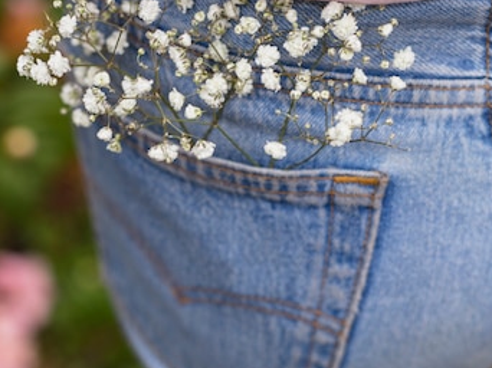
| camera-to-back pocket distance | 673 mm. |
